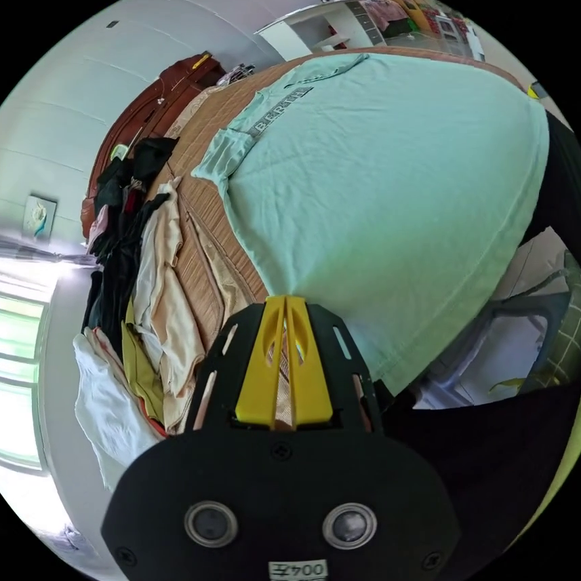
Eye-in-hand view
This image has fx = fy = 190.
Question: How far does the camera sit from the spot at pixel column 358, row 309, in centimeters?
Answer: About 17.0cm

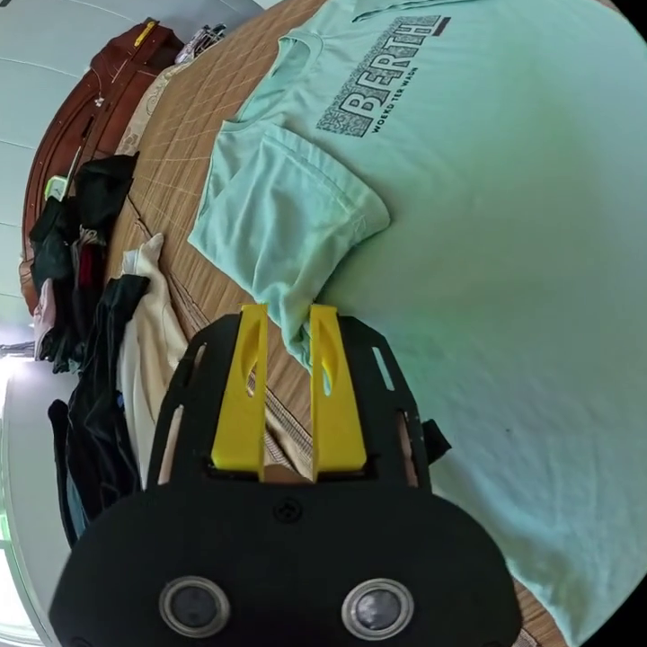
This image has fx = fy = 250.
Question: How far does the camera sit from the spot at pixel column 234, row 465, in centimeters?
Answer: About 6.0cm

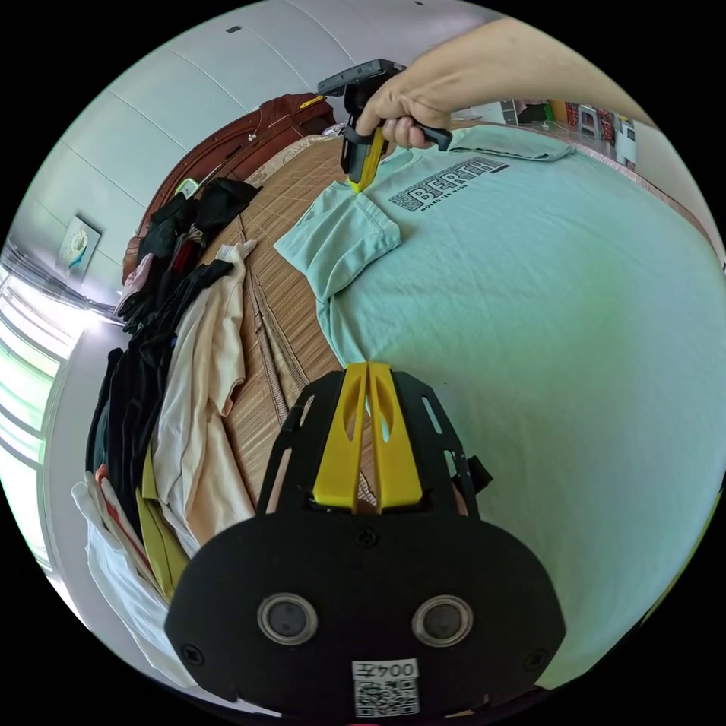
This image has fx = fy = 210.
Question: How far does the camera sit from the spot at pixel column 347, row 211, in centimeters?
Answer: About 30.8cm

